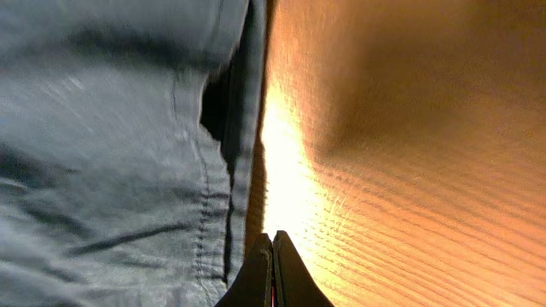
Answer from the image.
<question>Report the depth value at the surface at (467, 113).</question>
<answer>10.5 centimeters</answer>
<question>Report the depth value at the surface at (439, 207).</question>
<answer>11.8 centimeters</answer>
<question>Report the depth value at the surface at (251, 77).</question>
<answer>11.6 centimeters</answer>
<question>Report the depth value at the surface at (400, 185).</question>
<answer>11.8 centimeters</answer>
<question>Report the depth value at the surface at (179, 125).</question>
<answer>12.8 centimeters</answer>
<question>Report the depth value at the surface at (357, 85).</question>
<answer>10.9 centimeters</answer>
